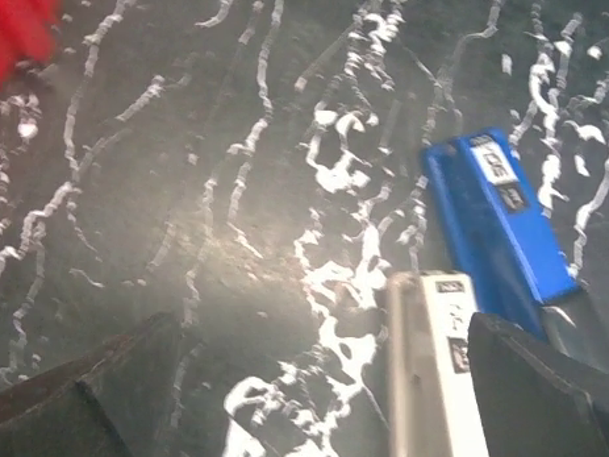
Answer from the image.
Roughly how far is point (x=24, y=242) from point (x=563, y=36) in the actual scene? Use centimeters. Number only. 29.5
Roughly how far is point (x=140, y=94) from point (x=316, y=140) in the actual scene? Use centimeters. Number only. 8.2
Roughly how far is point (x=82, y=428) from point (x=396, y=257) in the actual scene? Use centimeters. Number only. 20.3
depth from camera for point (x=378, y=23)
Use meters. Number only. 0.289
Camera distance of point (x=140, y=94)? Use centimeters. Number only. 25.8
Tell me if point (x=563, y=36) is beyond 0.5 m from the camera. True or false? false
